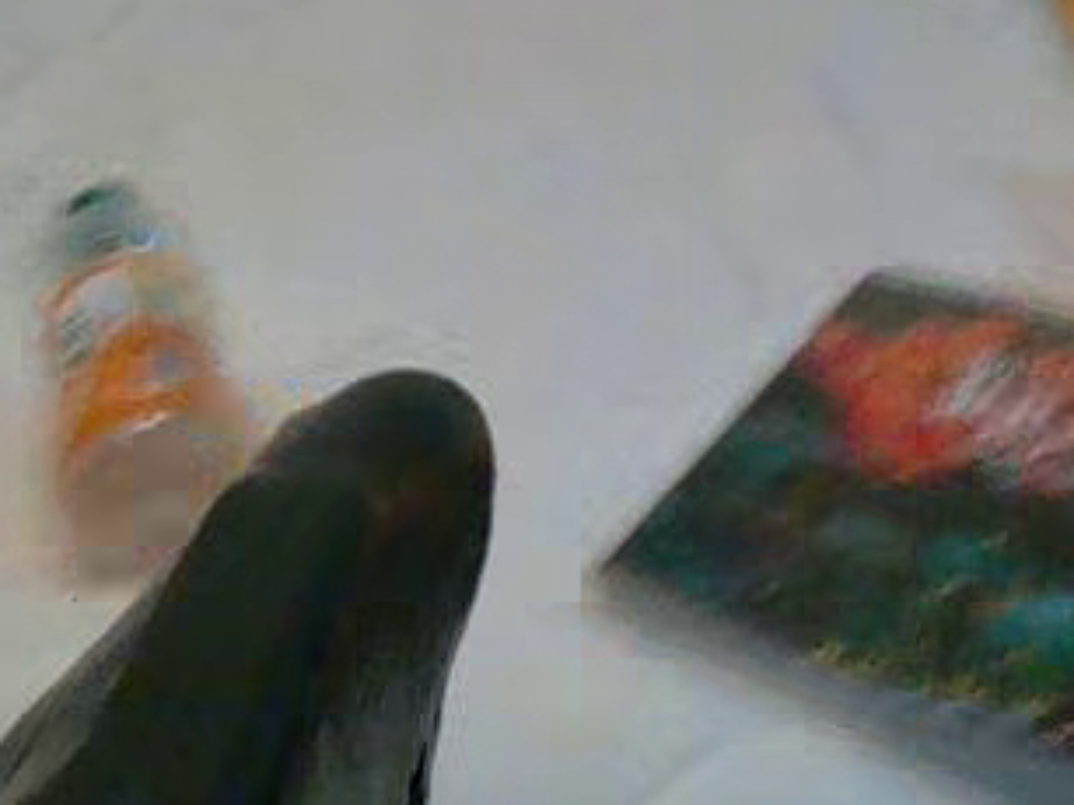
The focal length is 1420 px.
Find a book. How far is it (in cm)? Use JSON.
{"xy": [907, 540], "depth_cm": 40.8}
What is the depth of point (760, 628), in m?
0.378
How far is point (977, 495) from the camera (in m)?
0.426
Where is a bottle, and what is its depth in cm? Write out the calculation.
Location: (152, 425)
Edges: (59, 386), (223, 373)
Size in the image = √((223 − 59)² + (386 − 373)²) = 165 px
True size ≈ 4.6 cm
Distance from the camera = focal length × true size ÷ size in the image = 1420 × 4.6 ÷ 165 = 39.6 cm
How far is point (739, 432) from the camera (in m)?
0.451
